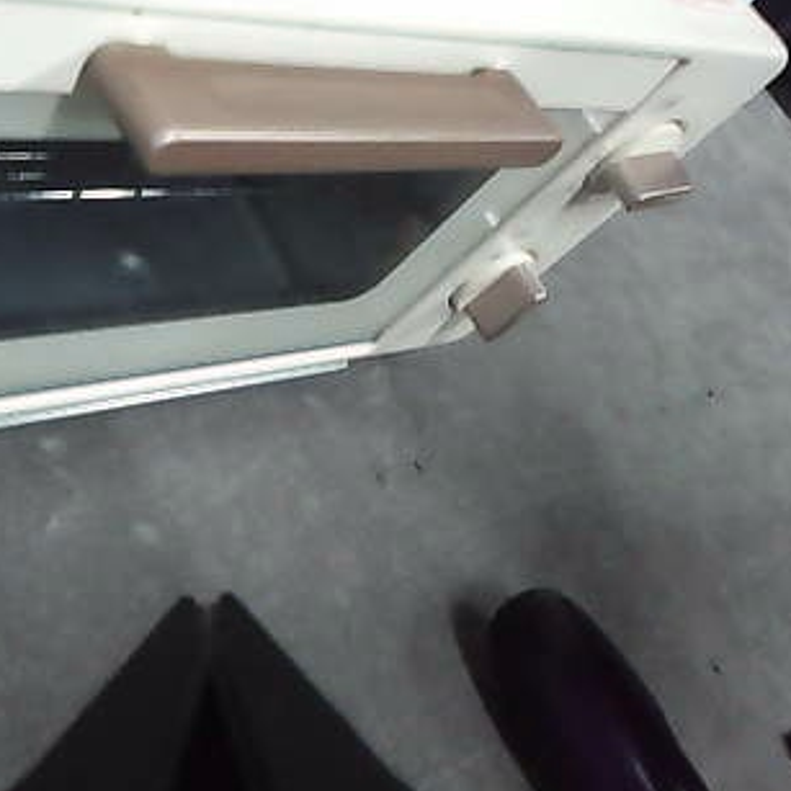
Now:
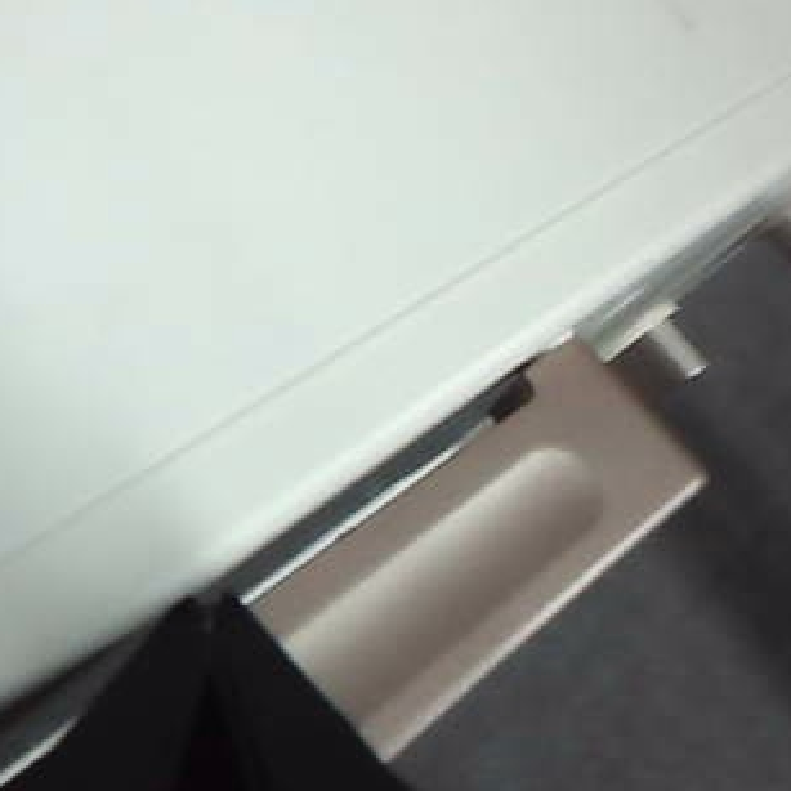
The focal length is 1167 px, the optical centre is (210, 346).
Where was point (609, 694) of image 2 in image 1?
[434, 553]
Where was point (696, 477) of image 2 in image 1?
[554, 131]
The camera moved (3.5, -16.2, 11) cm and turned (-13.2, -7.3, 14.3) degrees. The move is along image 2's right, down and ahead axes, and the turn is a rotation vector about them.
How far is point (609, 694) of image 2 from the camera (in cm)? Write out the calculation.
In image 1: (434, 553)
Lens distortion: small
With the camera's turn undone = (434, 553) rotated by (13.2, 7.3, -14.3) degrees = (601, 205)
Parallax in y = 205 - 694 = -489 px
Pixels from centre = 205 - 346 = -141 px
Depth = (focal length * move down - pixels from centre * move ahead) / parallax = (1167 * (-16.2) - (-141) * 11) / (-489) = (-18905.4 - (-1551)) / (-489) = -17354.4 / (-489) = 35.5 cm
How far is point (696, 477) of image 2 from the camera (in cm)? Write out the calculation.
In image 1: (554, 131)
Lens distortion: small
With the camera's turn undone = (554, 131) rotated by (13.2, 7.3, -14.3) degrees = (649, -292)
Parallax in y = -292 - 477 = -769 px
Pixels from centre = -292 - 346 = -638 px
Depth = (focal length * move down - pixels from centre * move ahead) / parallax = (1167 * (-16.2) - (-638) * 11) / (-769) = (-18905.4 - (-7018)) / (-769) = -11887.4 / (-769) = 15.5 cm
